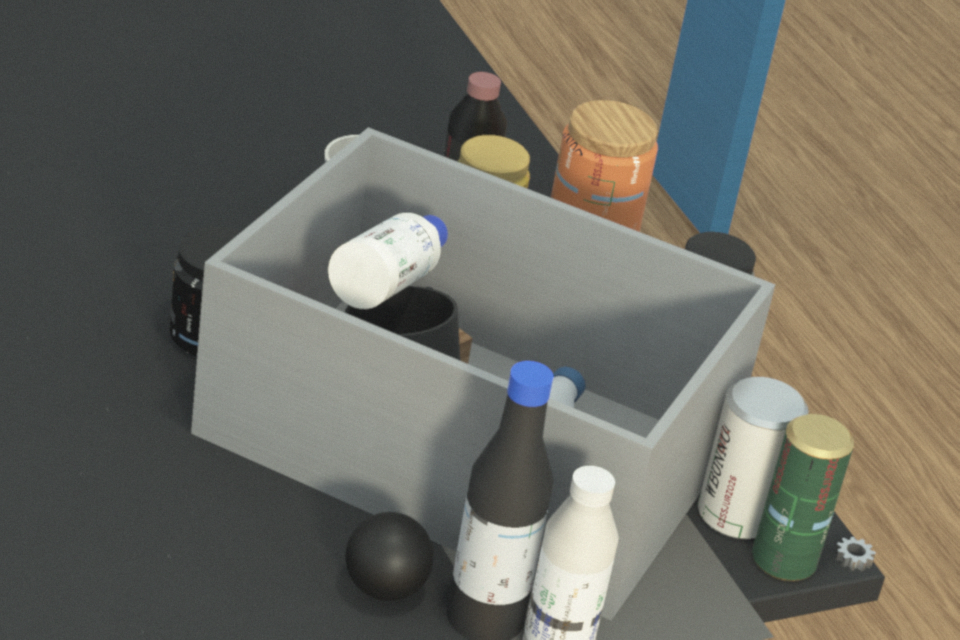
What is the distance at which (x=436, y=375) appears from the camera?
162.9 centimetres

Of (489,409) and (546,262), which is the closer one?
(489,409)

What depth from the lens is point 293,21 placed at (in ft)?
7.790

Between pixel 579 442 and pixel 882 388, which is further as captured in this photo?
pixel 882 388

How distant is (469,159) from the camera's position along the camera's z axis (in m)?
1.930

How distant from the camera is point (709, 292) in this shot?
1790mm

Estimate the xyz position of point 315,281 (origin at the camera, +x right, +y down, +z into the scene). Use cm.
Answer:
(-14.2, -3.3, 187.7)

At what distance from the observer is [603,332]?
185.9 cm

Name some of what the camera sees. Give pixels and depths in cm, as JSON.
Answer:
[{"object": "bottle", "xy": [575, 562], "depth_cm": 155.0}]

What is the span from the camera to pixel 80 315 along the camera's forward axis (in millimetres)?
1888

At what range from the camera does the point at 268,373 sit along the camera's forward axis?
1707 millimetres

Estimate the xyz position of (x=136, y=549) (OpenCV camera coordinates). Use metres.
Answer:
(-0.261, 0.175, 1.658)

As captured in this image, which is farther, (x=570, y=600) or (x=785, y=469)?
(x=785, y=469)

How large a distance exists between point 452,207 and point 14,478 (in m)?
0.438

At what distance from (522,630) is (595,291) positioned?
0.332 meters

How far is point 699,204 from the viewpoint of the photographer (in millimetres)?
3406

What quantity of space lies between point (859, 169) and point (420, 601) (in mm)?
2164

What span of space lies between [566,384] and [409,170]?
23.0cm
